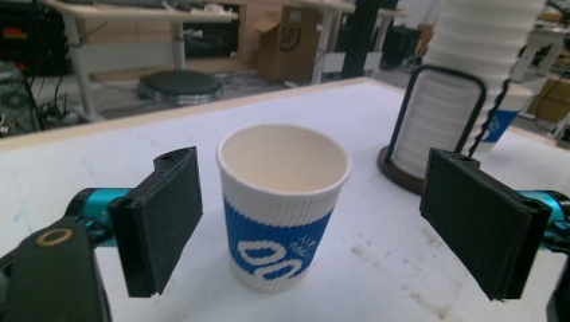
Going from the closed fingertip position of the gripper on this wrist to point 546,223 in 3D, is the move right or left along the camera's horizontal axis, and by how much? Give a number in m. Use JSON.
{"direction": "right", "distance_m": 0.047}

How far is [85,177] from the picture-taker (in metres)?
0.270

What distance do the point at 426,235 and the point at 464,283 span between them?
0.162 feet

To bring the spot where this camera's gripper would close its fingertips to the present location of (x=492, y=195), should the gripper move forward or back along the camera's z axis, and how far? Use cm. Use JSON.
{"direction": "back", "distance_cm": 4.1}

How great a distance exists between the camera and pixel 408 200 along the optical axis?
300mm

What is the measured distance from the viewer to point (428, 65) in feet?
0.911

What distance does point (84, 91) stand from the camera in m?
1.511

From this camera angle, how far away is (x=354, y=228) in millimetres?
255

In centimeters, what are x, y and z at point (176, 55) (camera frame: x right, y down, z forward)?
(-68.4, -66.5, 183.5)

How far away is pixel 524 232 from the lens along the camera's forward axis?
0.211 feet

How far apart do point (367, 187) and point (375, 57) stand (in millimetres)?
2676

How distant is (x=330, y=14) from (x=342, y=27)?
1.685 feet

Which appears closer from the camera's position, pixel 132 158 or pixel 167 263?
pixel 167 263

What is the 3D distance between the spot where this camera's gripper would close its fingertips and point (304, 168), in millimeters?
82

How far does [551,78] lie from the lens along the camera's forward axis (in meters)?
2.725

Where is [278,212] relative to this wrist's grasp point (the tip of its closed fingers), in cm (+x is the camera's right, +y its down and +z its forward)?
(-1.3, 1.8, 3.0)

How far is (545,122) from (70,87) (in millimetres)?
4032

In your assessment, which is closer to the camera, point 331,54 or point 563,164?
point 563,164

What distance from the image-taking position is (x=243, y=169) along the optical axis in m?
0.188

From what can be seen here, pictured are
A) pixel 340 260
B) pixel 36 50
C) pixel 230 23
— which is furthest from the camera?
pixel 230 23

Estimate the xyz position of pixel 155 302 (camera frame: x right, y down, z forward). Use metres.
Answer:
(-0.080, 0.087, 0.177)

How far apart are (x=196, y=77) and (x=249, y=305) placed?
4.044 ft

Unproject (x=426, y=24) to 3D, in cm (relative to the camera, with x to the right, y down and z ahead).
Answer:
(195.6, -188.4, 400.5)

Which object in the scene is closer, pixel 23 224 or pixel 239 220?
pixel 239 220

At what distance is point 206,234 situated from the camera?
229 millimetres

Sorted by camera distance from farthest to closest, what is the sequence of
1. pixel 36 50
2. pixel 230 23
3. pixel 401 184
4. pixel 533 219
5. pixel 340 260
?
pixel 230 23
pixel 36 50
pixel 401 184
pixel 340 260
pixel 533 219

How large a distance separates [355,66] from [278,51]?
4.074ft
